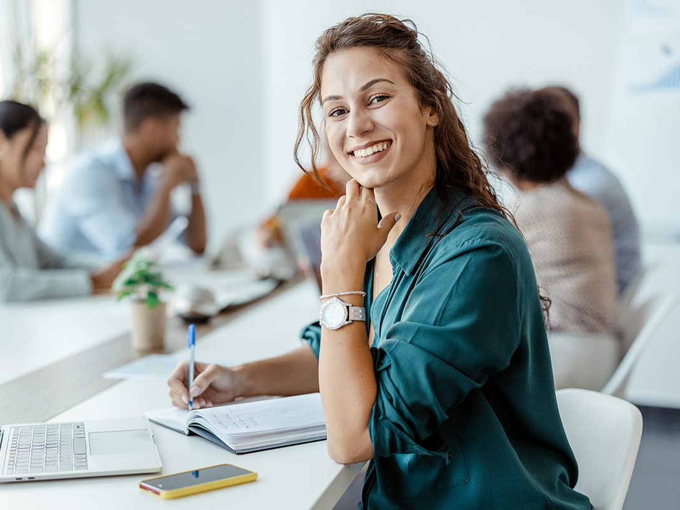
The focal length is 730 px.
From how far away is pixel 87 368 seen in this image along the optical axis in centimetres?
170

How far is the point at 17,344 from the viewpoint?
1.92 m

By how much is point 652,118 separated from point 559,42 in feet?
2.21

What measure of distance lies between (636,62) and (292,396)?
2.87m

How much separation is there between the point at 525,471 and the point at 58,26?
200 inches

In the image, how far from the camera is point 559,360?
7.08 feet

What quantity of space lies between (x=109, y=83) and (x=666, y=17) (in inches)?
134

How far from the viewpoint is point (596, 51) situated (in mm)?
3762

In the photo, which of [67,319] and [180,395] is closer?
[180,395]

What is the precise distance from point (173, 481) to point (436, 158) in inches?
27.9

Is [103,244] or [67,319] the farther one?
[103,244]

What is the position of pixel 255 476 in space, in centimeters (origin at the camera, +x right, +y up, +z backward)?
(-12, -32, -106)

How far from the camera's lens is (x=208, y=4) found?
217 inches

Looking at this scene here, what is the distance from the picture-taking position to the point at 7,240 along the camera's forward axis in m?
2.56

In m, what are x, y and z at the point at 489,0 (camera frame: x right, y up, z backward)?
(0.82, 1.40, -4.04)

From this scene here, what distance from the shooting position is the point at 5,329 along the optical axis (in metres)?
2.09

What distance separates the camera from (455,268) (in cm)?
105

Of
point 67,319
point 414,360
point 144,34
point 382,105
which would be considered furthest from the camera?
point 144,34

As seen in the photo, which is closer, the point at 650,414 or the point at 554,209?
the point at 554,209

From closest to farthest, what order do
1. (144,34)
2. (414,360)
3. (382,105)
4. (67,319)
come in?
(414,360) < (382,105) < (67,319) < (144,34)

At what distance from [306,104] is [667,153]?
2647mm

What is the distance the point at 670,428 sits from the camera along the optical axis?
130 inches

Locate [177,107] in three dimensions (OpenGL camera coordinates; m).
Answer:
(-0.84, 0.76, -3.74)
